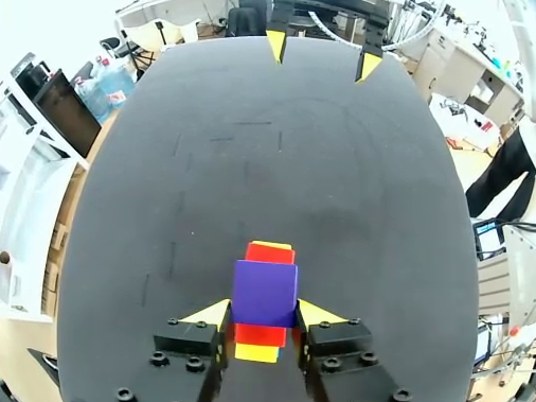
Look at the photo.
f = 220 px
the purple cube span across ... 2.9 cm
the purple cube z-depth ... 9.8 cm
